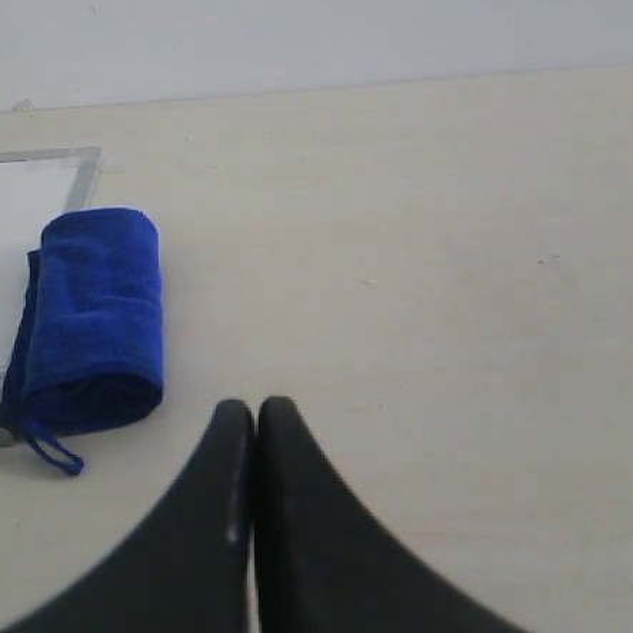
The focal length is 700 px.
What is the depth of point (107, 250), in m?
0.408
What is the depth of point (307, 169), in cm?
53.7
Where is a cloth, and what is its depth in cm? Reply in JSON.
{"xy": [86, 365], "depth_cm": 32.7}
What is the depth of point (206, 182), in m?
0.533
